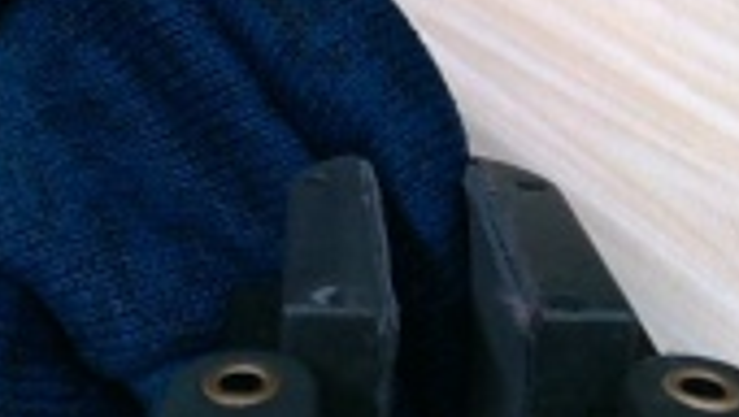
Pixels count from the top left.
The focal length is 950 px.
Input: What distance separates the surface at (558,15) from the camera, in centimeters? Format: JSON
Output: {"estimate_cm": 25.5}
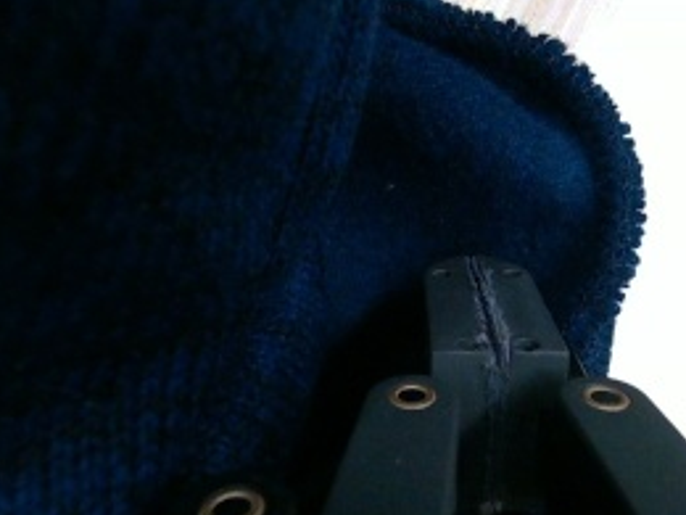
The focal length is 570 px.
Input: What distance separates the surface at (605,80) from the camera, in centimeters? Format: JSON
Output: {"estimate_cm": 13.2}
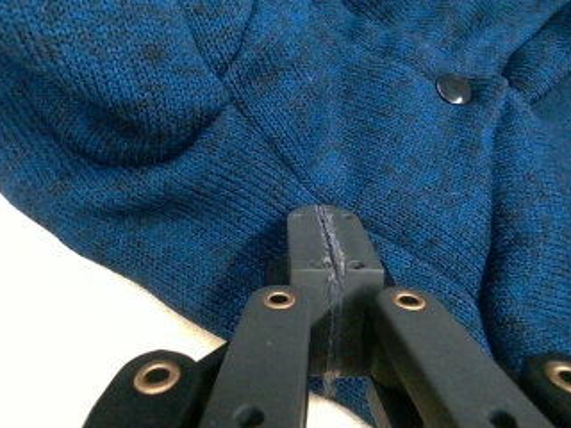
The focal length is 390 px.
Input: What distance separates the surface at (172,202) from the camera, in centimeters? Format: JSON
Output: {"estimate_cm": 11.5}
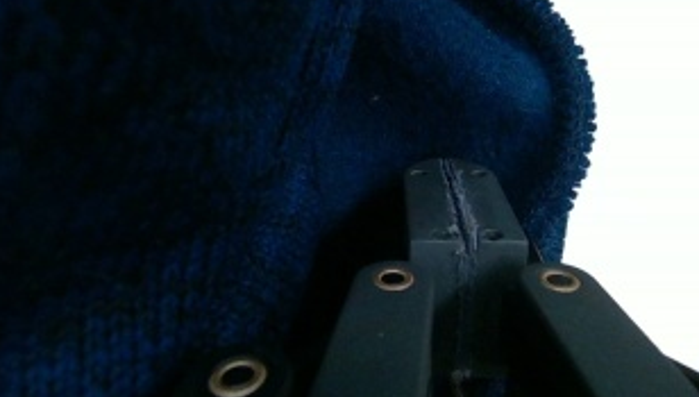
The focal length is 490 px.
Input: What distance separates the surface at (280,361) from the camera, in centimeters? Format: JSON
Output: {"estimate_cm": 5.9}
